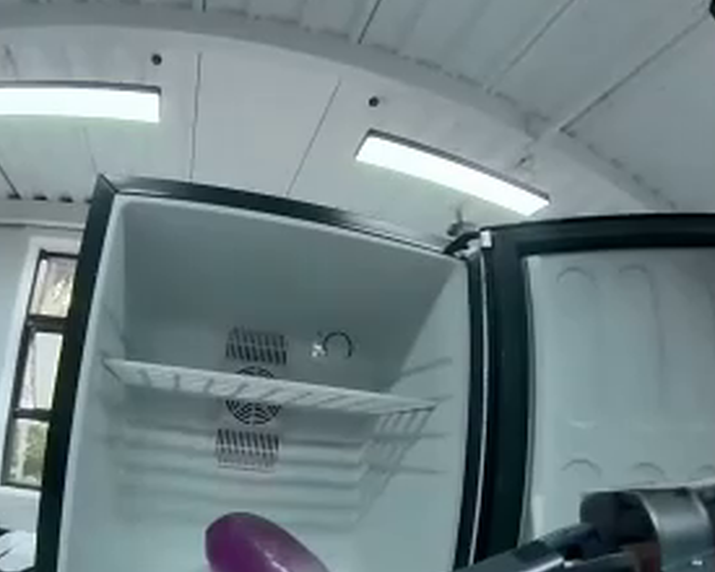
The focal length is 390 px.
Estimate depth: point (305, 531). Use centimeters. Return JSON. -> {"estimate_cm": 48.0}
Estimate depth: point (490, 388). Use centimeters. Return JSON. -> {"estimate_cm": 38.9}
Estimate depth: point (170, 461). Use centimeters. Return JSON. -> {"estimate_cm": 43.9}
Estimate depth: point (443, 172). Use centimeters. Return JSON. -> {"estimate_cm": 230.7}
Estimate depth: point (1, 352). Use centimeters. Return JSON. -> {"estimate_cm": 224.1}
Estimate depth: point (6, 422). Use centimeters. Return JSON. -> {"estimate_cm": 209.9}
